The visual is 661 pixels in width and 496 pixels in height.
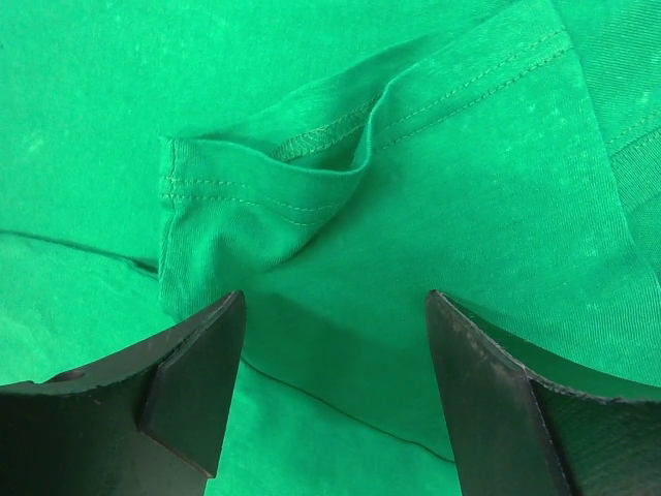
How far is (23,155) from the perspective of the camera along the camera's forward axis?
175 mm

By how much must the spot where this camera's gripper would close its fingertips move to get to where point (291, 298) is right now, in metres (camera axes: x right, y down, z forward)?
(-0.016, -0.001, 0.005)

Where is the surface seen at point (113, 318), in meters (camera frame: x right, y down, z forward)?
(-0.096, 0.027, 0.172)

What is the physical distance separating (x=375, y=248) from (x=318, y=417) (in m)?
0.07

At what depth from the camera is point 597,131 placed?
12.8 cm

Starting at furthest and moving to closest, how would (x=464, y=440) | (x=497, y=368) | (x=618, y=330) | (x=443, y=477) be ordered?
(x=443, y=477)
(x=618, y=330)
(x=464, y=440)
(x=497, y=368)

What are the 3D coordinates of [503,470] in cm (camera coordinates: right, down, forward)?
(3.4, 4.4, 8.2)

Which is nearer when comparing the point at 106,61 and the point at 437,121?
the point at 437,121

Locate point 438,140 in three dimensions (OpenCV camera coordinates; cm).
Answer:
(3.4, -3.8, 13.6)

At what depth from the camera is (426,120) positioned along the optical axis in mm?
136

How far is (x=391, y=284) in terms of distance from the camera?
0.479 ft

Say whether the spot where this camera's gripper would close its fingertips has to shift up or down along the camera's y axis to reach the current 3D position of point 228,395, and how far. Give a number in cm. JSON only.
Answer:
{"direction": "down", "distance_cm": 2.6}

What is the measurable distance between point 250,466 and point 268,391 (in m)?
0.03

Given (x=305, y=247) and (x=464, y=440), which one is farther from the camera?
(x=305, y=247)

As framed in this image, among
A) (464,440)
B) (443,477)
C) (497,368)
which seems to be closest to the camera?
(497,368)

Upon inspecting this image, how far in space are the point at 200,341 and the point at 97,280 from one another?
0.10 m

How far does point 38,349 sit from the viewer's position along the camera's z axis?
0.18 m

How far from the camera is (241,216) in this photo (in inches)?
5.88

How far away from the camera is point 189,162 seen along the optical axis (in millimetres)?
150

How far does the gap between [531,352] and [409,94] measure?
0.09m

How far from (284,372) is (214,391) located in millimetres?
53

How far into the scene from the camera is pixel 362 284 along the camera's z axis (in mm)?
148

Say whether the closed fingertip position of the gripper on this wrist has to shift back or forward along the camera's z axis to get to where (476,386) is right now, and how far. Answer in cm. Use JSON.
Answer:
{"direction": "back", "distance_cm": 5.3}

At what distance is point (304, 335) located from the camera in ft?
0.51

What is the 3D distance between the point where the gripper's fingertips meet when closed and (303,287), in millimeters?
14

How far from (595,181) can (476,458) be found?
9.3 centimetres
